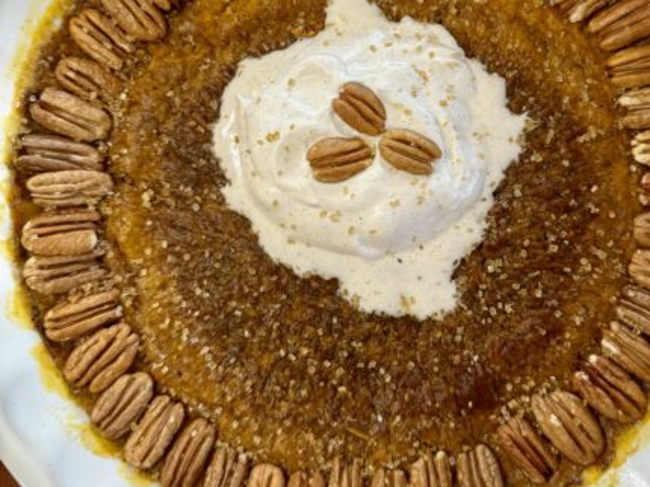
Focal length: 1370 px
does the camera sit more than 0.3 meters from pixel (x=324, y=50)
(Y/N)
Y
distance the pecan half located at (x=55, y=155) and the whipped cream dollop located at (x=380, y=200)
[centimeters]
Best guess: 11 centimeters.
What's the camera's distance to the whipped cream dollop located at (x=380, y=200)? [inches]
The depth is 18 inches.
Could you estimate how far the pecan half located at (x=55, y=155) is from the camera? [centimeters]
Estimated at 47 centimeters.
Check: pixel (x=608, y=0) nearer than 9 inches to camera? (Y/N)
N
